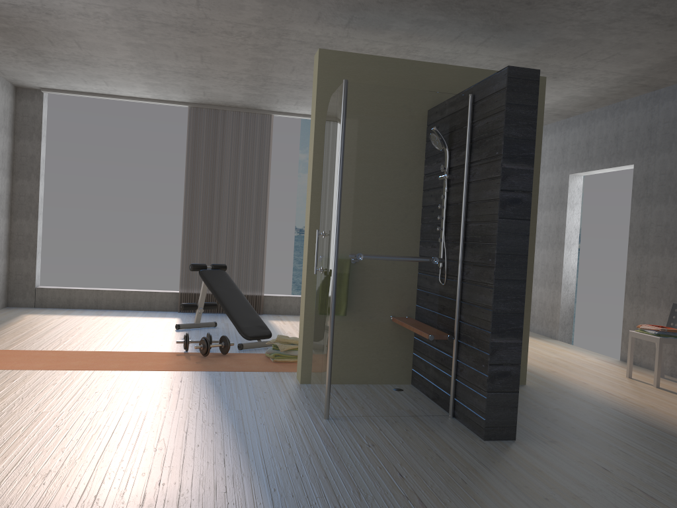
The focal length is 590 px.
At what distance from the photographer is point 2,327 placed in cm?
605

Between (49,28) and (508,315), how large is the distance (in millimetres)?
4468

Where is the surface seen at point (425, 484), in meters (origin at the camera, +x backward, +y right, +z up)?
(-2.72, 0.40, -1.07)

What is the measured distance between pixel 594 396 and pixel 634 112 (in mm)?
3227

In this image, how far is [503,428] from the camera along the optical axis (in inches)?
134

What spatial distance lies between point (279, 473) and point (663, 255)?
4.58 metres

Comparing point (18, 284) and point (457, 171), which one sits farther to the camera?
point (18, 284)

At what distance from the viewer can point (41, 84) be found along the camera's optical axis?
714cm

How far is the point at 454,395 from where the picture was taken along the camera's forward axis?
378cm

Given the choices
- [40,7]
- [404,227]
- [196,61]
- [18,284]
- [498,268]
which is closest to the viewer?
[498,268]

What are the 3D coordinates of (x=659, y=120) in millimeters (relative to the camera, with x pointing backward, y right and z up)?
(-5786, 3167, 1321)

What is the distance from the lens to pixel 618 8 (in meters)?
3.94

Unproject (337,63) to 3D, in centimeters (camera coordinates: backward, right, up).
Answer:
(-439, -1, 143)

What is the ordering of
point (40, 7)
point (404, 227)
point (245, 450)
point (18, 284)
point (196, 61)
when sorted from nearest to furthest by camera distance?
point (245, 450) → point (404, 227) → point (40, 7) → point (196, 61) → point (18, 284)

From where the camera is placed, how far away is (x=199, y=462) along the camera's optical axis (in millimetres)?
2833

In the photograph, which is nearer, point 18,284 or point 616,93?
point 616,93

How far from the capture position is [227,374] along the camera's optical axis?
15.0 feet

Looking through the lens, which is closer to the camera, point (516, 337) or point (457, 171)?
point (516, 337)

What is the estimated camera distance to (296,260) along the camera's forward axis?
39.3m

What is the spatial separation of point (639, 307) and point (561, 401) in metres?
2.18

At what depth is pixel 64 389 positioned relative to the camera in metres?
3.93

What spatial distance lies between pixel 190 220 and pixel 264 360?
3220 millimetres

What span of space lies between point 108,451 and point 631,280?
208 inches
